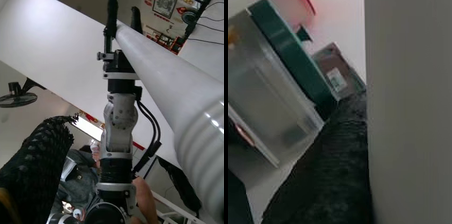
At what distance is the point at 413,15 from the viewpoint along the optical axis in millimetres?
56

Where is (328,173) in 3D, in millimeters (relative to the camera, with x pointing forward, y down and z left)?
(64, 9, 2)

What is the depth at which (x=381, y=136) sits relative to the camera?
0.061m

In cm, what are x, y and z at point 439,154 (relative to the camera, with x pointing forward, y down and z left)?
(5.7, 0.6, -1.3)

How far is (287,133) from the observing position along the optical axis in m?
1.014

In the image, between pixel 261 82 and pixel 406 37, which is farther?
pixel 261 82

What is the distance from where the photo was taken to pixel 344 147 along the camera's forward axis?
0.068m

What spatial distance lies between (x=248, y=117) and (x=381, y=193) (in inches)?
35.98

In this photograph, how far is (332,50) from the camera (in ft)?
4.080

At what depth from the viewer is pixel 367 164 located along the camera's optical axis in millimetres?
66

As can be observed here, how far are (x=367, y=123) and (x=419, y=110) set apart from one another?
11mm

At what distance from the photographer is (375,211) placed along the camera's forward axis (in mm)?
64

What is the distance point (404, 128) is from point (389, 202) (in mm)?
11

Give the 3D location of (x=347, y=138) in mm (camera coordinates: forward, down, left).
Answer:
(70, 4, -1)

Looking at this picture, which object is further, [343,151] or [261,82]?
[261,82]

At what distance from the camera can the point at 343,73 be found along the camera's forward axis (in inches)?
45.82

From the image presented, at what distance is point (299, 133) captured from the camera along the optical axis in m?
1.025
